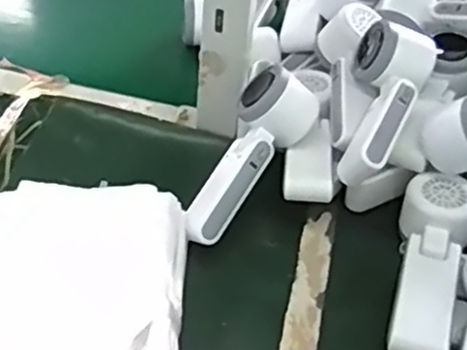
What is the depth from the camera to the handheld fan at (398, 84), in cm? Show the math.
Edges: (413, 29), (340, 180)
Physical size across the line of sight ≈ 14.5 cm
Apparent size = √((413 - 340)² + (180 - 29)²) = 168 px
Focal length ≈ 660 px
Depth = focal length × physical size / apparent size = 660 × 14.5 / 168 = 57.0 cm
